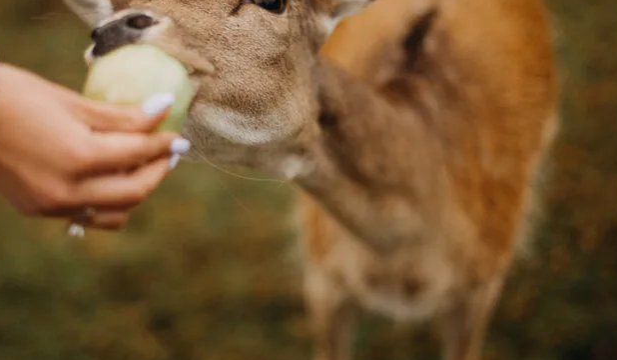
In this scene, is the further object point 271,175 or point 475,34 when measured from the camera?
point 475,34

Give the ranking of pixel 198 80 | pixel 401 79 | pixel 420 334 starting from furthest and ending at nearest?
pixel 420 334, pixel 401 79, pixel 198 80

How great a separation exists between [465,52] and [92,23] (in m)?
1.32

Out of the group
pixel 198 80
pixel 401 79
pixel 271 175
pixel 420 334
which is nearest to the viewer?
pixel 198 80

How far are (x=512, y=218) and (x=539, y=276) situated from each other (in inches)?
33.4

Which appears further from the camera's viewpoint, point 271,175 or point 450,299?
point 450,299

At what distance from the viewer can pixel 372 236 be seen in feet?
6.71

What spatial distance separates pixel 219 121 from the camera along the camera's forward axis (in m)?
1.45

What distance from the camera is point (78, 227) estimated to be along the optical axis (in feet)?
4.62

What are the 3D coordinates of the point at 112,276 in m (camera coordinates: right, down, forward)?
(-0.96, 0.47, 3.49)

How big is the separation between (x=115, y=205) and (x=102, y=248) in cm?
235

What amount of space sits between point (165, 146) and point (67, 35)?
155 inches

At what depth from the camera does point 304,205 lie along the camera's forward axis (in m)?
2.61

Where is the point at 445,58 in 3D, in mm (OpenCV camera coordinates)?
(461, -411, 2465)

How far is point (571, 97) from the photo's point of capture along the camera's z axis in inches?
155

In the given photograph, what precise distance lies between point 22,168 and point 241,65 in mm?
486

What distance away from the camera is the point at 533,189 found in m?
3.10

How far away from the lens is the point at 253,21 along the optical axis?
5.00ft

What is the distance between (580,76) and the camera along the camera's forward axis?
402 cm

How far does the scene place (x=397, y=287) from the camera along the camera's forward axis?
7.25ft

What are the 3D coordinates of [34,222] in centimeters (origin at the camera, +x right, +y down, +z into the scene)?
(-147, 23, 378)

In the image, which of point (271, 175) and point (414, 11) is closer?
point (271, 175)

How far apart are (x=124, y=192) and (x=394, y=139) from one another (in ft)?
2.79
